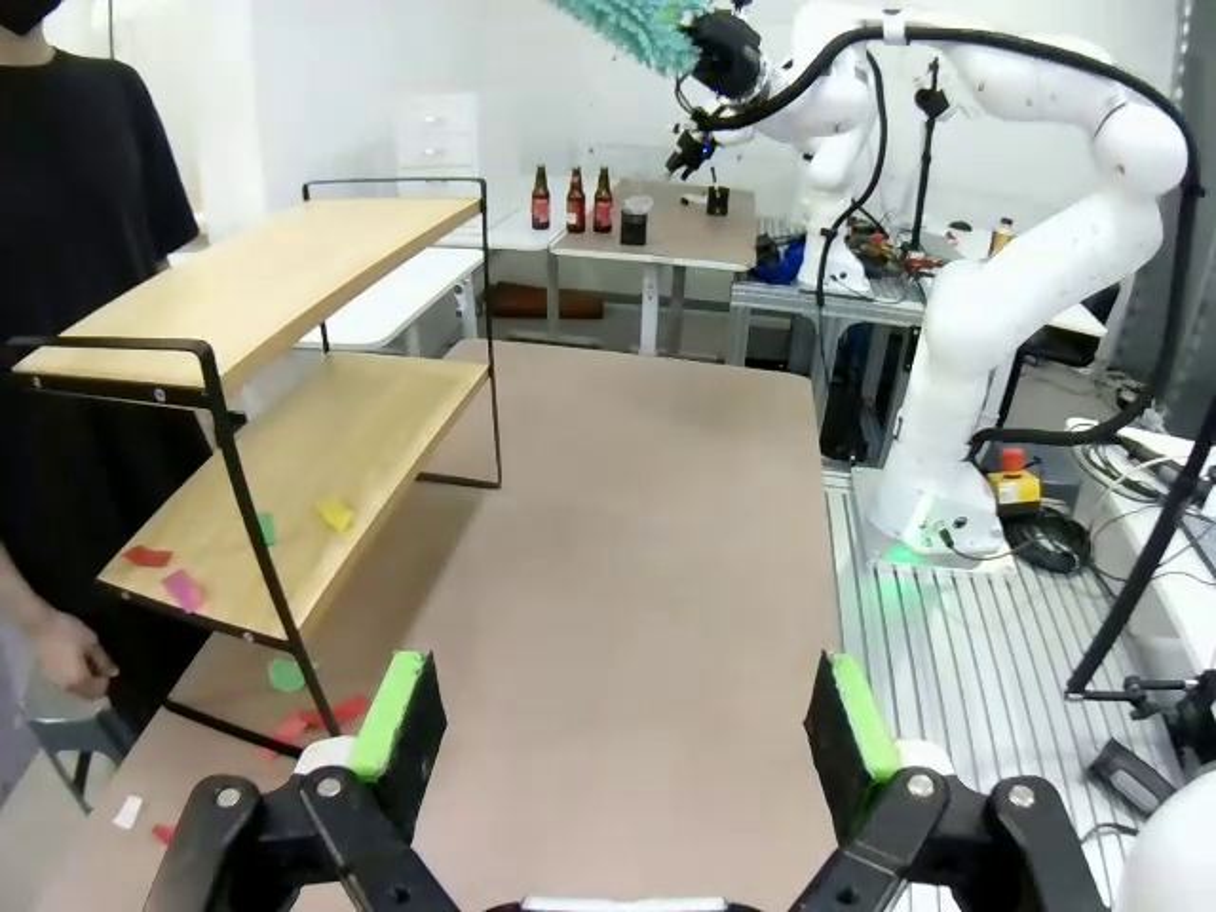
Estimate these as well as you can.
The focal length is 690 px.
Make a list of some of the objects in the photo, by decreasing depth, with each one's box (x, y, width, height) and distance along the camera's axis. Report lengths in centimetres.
1. dark cup: [707, 186, 23, 31], 231.6 cm
2. brown glass bottle: [593, 167, 21, 67], 209.4 cm
3. brown glass bottle: [566, 167, 21, 67], 205.4 cm
4. brown glass bottle: [532, 165, 19, 65], 203.6 cm
5. dark cup: [619, 209, 29, 36], 199.4 cm
6. gray stool: [21, 671, 114, 142], 83.6 cm
7. wooden two-tier shelf: [8, 182, 494, 553], 70.6 cm
8. green paper scrap: [268, 657, 38, 37], 55.7 cm
9. red paper scrap: [300, 695, 70, 35], 54.1 cm
10. red paper scrap: [264, 712, 46, 48], 51.3 cm
11. yellow paper scrap: [317, 500, 38, 32], 49.9 cm
12. red paper scrap: [124, 545, 49, 23], 44.3 cm
13. red paper scrap: [162, 570, 43, 44], 42.2 cm
14. white paper scrap: [112, 796, 32, 34], 41.2 cm

